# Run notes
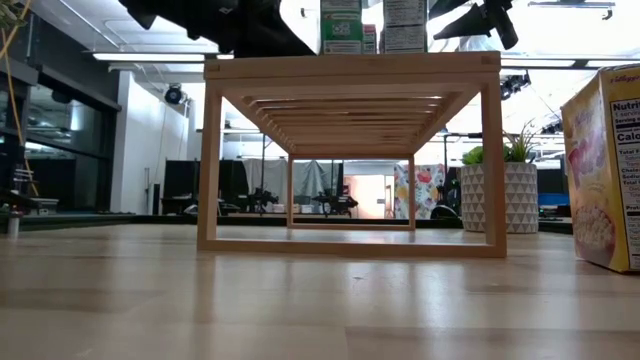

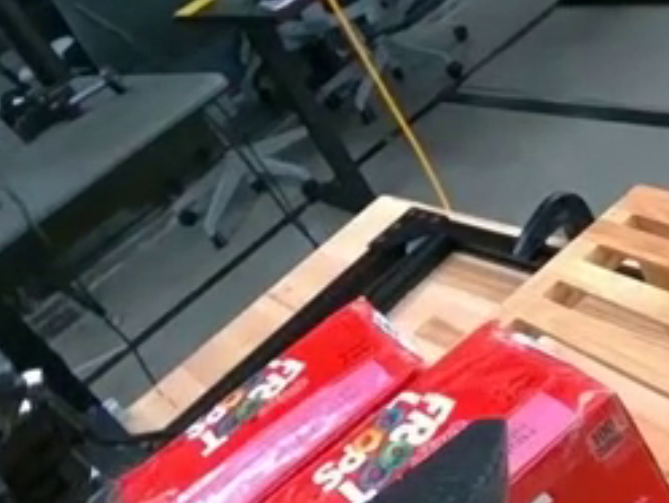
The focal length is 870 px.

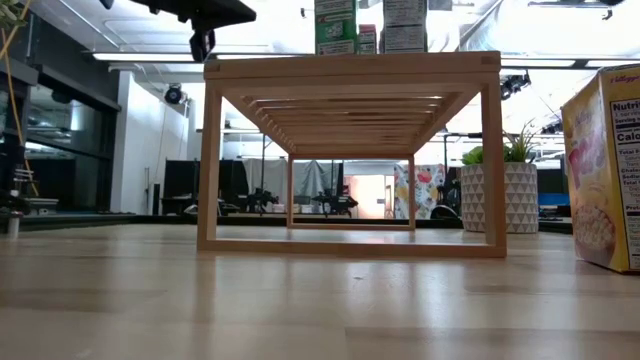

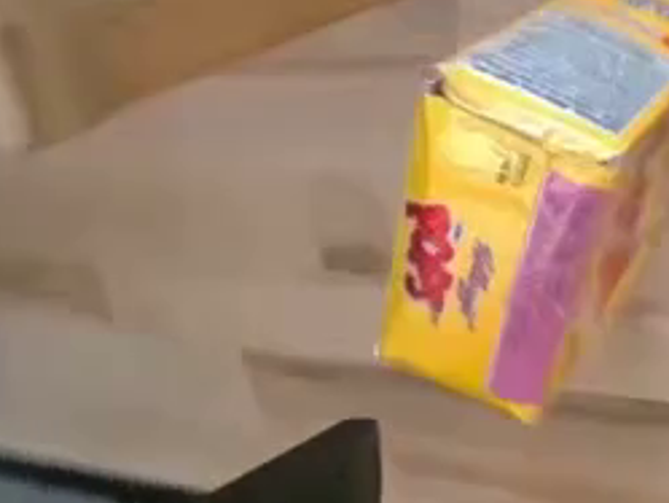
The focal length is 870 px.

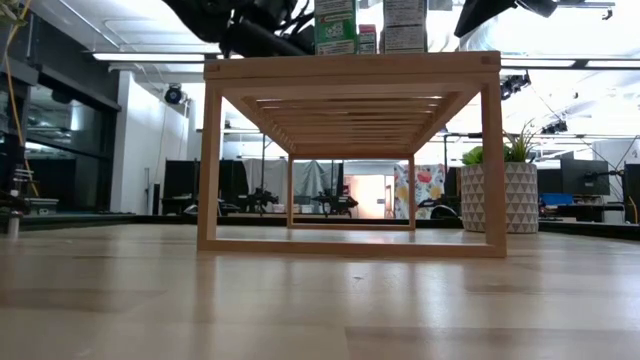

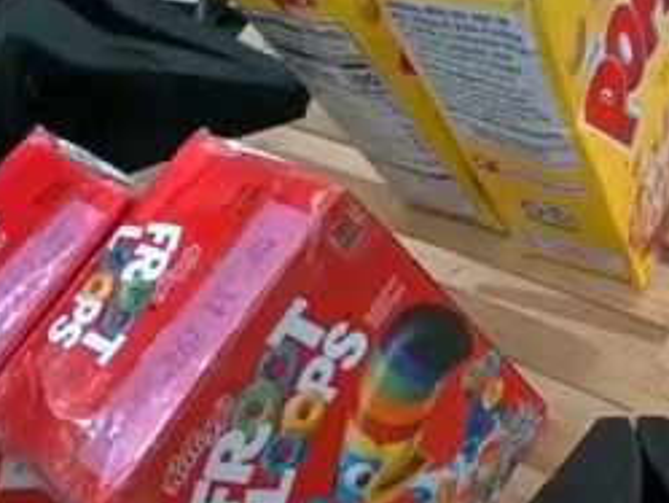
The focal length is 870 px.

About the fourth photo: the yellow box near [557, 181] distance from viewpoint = 6.2 in
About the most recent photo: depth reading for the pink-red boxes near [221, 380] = 6.2 in
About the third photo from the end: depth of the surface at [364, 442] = 3.9 in
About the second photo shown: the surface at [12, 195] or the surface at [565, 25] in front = the surface at [12, 195]
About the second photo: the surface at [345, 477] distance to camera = 6.5 in
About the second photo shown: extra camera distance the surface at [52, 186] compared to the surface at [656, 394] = 32.6 in
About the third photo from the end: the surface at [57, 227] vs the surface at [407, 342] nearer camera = the surface at [407, 342]
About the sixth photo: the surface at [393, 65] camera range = 9.2 in
